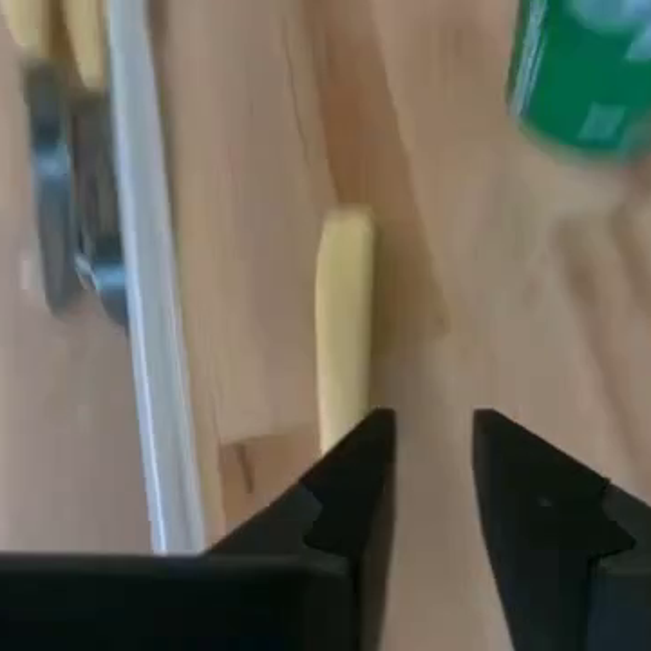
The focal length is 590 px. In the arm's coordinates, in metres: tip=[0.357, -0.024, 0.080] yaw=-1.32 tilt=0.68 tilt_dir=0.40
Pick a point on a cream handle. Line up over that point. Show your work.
Cream handle: pixel (346, 317)
Spot straight below the gripper: (454, 472)
Gap right in the picture: about -0.037 m
Gap up in the picture: about 0.054 m
Picture right, in the arm's axes = (cos(yaw), sin(yaw)) = (cos(-1.32), sin(-1.32)) = (0.248, -0.969)
Picture up, in the arm's axes = (-sin(yaw), cos(yaw)) = (0.969, 0.248)
Move = gap right * picture right + gap up * picture up = -0.037 * (0.248, -0.969) + 0.054 * (0.969, 0.248) = (0.043, 0.049) m
Target = tip + move = (0.357, -0.024) + (0.043, 0.049) = (0.400, 0.025) m
Length of the move = sqrt(0.043^2 + 0.049^2) = 0.065 m
Lined up before the move (within 0.02 m)? 0.065 >= 0.02, so no
